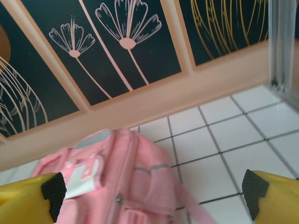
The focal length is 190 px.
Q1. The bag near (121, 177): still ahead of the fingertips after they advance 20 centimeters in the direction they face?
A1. No.

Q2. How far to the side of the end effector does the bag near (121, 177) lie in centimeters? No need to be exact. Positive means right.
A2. -5

